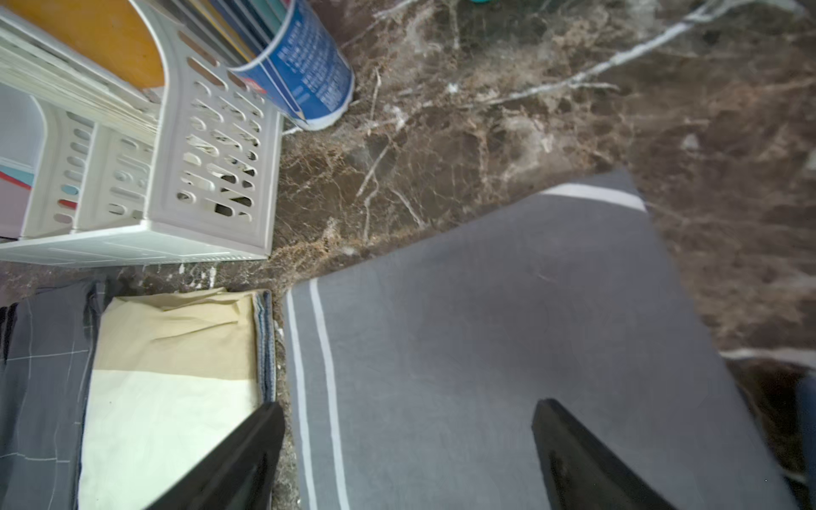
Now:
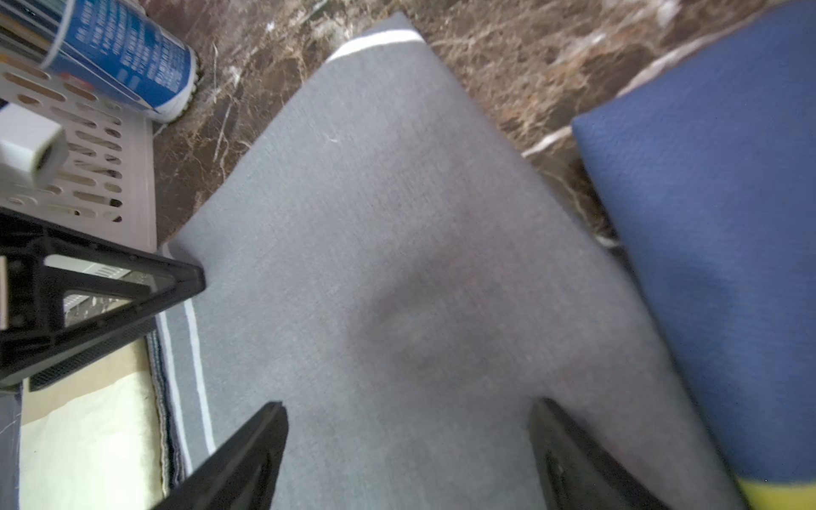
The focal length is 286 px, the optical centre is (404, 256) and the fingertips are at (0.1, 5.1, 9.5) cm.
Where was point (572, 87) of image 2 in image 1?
[783, 316]
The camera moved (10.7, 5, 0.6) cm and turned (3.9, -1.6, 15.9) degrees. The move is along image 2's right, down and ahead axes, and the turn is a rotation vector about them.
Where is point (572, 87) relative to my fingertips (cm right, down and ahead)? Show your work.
Match in image 1: (783, 316)
Lens distortion: small
With the camera's turn undone = (783, 316) rotated by (-3.9, 1.6, -15.9) degrees = (812, 226)
Disparity in x = 812 - 572 = 240 px
Pixels from centre = 812 - 404 = 408 px
Depth = (focal length * move right - pixels from centre * move ahead) / disparity = (286 * 10.7 - 408 * 0.6) / 240 = (3060.2 - 244.8) / 240 = 2815.4 / 240 = 11.7 cm
Right of the camera ~ 6.8 cm
Down from the camera ~ -6.4 cm
Offset = (right, down, depth) - fingertips = (6.8, -6.4, 11.7) - (0.1, 5.1, 9.5) = (6.7, -11.5, 2.2) cm
Between the fingers? no
